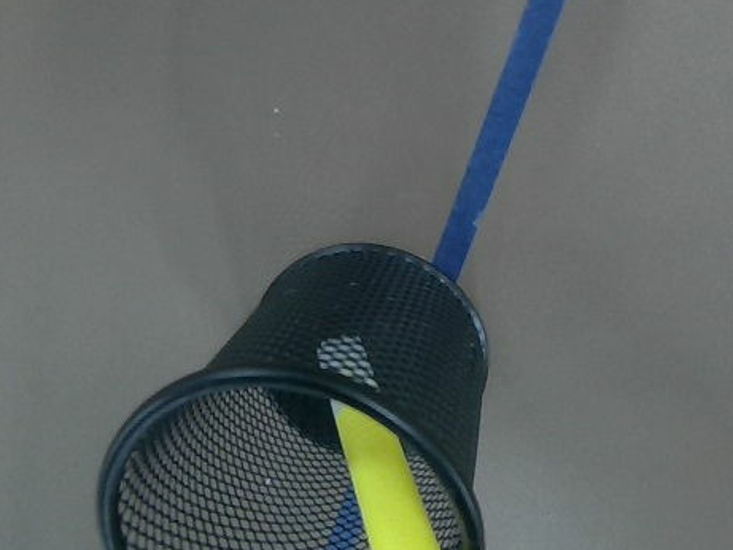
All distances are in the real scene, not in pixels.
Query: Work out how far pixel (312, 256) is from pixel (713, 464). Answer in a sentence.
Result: Pixel (713, 464) lies at a distance from pixel (312, 256) of about 15.2 centimeters.
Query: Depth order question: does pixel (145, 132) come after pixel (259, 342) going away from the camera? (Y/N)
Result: Y
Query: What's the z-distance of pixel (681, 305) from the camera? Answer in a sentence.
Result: The distance from the camera to pixel (681, 305) is 22.5 centimeters.
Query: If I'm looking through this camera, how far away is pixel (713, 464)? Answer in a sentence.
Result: As far as I can tell, pixel (713, 464) is 24.2 centimeters from the camera.
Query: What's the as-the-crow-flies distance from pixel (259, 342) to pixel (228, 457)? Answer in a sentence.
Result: Pixel (259, 342) and pixel (228, 457) sit about 6.4 centimeters from each other.
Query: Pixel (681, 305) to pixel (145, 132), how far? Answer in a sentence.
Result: A straight line from pixel (681, 305) to pixel (145, 132) would be 18.0 centimeters long.
